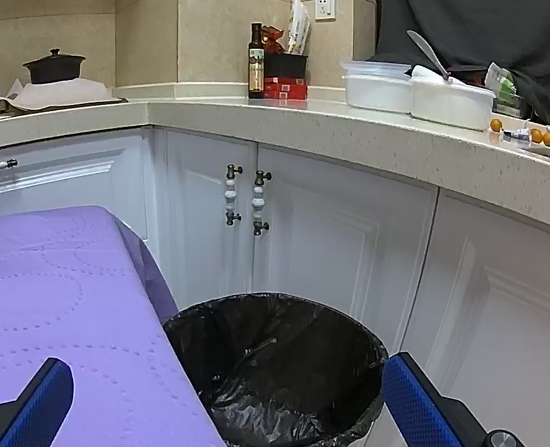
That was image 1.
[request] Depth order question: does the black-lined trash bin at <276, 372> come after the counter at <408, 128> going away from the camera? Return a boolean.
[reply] True
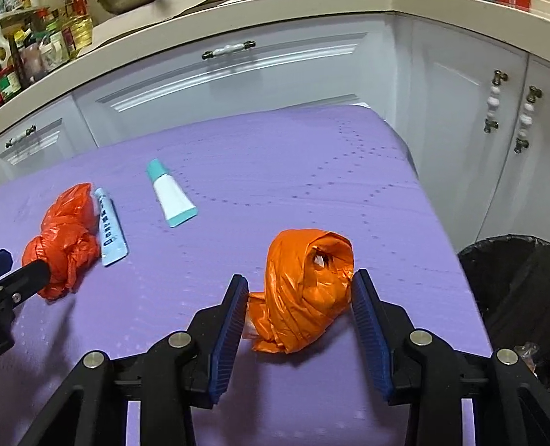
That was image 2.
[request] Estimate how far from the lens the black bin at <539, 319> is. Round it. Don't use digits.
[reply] Ten inches
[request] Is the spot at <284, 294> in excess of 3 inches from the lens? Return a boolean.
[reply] True
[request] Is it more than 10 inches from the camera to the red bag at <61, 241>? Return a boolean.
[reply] False
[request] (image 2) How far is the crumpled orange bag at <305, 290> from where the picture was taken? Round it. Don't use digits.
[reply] Four inches
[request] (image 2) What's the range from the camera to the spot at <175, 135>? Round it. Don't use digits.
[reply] Thirteen inches
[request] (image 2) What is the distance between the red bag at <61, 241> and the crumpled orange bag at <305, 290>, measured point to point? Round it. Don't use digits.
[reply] Seven inches
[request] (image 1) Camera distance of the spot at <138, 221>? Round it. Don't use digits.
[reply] Thirty-nine inches
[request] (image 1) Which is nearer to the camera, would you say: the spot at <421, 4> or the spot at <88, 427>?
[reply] The spot at <88, 427>
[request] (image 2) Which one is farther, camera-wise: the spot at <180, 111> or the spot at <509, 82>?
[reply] The spot at <180, 111>
